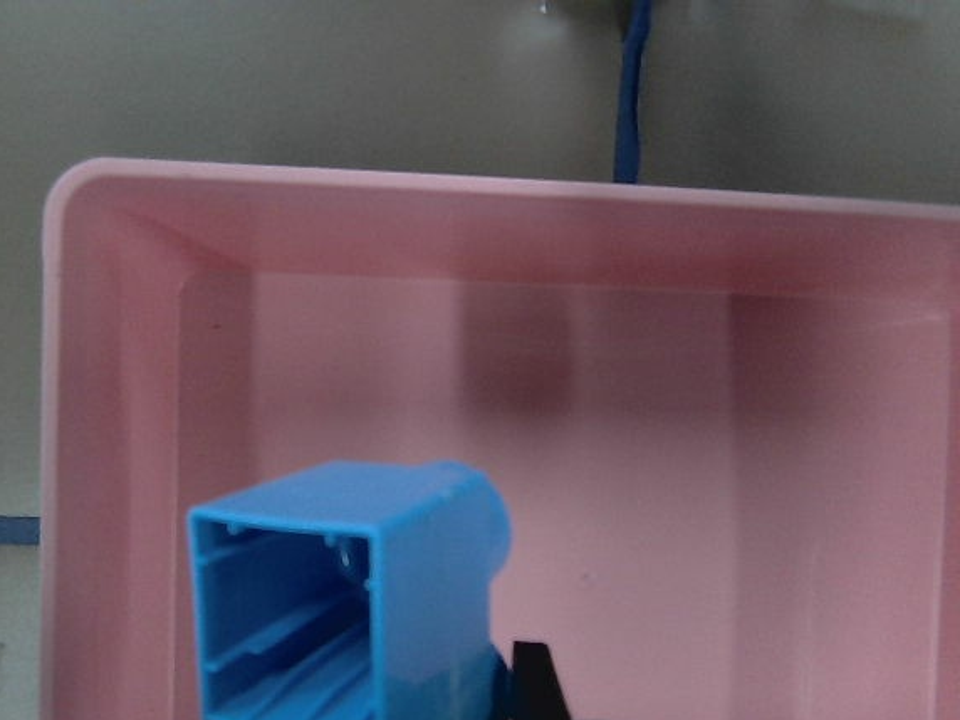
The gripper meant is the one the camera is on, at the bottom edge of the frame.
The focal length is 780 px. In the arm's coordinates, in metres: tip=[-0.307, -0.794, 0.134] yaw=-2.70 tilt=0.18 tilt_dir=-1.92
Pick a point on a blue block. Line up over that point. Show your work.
Blue block: pixel (346, 630)
Going straight down, the gripper lands at: (487, 685)
Error right in the picture: about -0.028 m
Error up in the picture: about 0.008 m
Picture right, in the arm's axes = (cos(yaw), sin(yaw)) = (cos(-2.70), sin(-2.70)) = (-0.904, -0.427)
Picture up, in the arm's axes = (-sin(yaw), cos(yaw)) = (0.427, -0.904)
Move = error right * picture right + error up * picture up = -0.028 * (-0.904, -0.427) + 0.008 * (0.427, -0.904) = (0.029, 0.005) m
Goal = tip + move = (-0.307, -0.794) + (0.029, 0.005) = (-0.278, -0.789) m
Distance to move = sqrt(0.029^2 + 0.005^2) = 0.029 m
Lined up to begin with (within 0.02 m)? 0.029 >= 0.02, so no
